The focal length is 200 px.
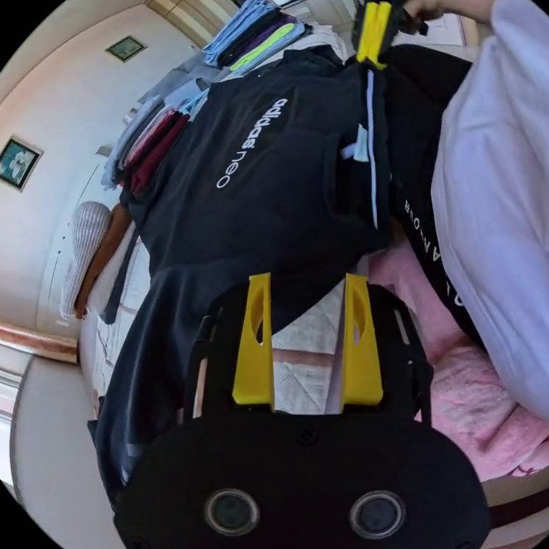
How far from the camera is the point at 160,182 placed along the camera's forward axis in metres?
0.656

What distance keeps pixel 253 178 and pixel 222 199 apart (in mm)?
66

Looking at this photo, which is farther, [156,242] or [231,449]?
[156,242]

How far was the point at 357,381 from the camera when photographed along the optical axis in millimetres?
63

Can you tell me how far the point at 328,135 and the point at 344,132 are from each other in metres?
0.030

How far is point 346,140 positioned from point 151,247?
0.549m

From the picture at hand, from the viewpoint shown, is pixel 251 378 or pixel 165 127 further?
pixel 165 127

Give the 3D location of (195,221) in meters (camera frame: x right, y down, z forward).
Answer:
(-0.151, -0.099, 0.369)

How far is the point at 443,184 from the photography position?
159mm

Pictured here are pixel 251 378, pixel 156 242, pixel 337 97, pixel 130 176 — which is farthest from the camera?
pixel 130 176

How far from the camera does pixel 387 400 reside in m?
0.055

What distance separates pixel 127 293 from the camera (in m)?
0.611

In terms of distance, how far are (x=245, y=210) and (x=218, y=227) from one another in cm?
5.5

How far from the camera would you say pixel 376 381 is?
0.061 metres

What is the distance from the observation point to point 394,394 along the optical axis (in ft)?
0.183

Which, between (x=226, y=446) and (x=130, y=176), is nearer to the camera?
(x=226, y=446)

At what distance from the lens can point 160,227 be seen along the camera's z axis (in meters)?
0.530

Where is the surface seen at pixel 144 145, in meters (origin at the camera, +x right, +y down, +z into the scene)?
(-0.565, -0.538, 0.675)

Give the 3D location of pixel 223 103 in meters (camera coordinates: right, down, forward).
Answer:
(-0.203, -0.613, 0.577)

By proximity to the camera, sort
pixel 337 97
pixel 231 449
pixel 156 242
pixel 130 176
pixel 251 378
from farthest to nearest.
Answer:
pixel 130 176 → pixel 156 242 → pixel 337 97 → pixel 251 378 → pixel 231 449

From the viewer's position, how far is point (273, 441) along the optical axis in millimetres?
45

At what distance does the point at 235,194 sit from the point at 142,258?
46.0 centimetres

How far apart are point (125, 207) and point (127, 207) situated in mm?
13
